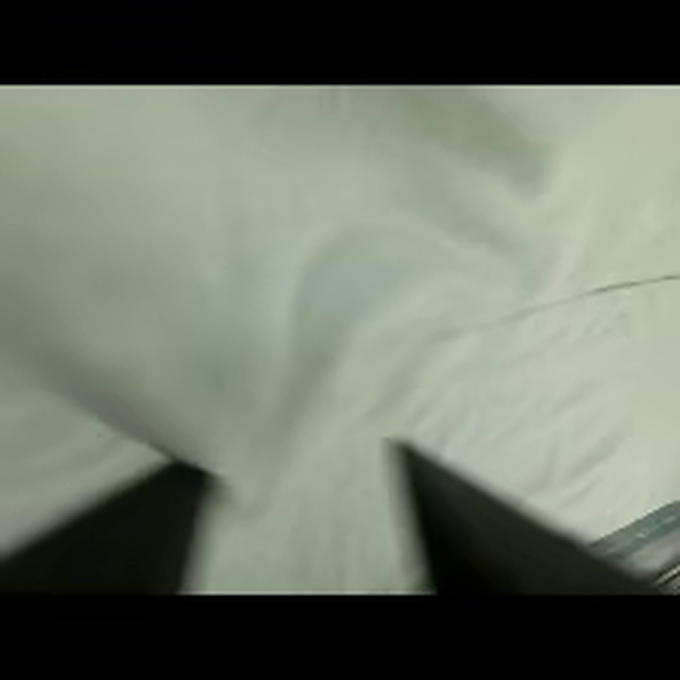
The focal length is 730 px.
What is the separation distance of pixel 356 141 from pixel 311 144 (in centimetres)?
1.6

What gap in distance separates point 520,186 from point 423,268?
0.050m

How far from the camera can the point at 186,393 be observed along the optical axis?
22.3 cm

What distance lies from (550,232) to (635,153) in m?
0.052

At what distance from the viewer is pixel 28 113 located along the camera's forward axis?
0.532 feet

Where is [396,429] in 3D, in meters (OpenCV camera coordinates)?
(0.032, 0.031, 0.294)

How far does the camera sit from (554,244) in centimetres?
29.8

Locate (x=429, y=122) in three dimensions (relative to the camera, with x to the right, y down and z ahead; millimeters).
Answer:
(36, -72, 230)

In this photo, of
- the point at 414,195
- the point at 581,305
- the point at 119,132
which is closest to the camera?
the point at 119,132

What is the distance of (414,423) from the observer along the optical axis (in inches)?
11.79

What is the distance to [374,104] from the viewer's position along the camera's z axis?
21.5 cm

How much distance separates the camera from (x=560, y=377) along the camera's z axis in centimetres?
35.3

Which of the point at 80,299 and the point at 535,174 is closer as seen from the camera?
the point at 80,299

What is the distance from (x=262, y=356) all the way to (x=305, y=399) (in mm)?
29

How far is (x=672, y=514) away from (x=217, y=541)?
419mm

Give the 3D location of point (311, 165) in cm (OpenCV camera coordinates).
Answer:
(-0.2, -5.4, 21.1)

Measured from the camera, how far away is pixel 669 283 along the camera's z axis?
37.3 cm

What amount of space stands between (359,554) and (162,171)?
0.200 m

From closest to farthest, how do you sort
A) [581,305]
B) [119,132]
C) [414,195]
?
1. [119,132]
2. [414,195]
3. [581,305]

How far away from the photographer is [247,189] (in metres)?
0.203

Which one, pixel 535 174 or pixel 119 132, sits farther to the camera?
pixel 535 174

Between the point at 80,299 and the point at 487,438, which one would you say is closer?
the point at 80,299

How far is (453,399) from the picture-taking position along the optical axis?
12.11 inches
